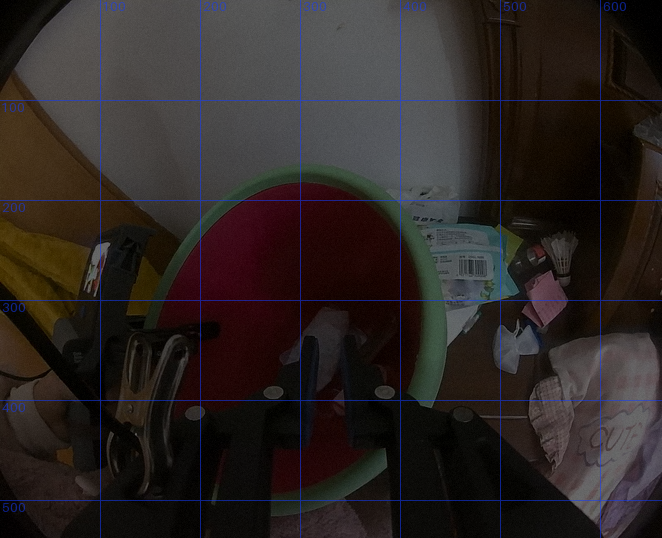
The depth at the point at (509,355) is 270 mm.
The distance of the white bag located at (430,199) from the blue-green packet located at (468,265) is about 116 mm.
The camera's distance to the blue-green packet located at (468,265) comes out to 298 mm.
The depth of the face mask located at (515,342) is 275 mm.
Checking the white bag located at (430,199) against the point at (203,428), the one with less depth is the point at (203,428).
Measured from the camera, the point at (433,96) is 243 mm away.
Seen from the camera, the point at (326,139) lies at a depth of 346 mm.
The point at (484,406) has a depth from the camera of 269 mm.
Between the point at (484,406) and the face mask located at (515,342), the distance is 98 mm.
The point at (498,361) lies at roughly 277 mm from the camera.
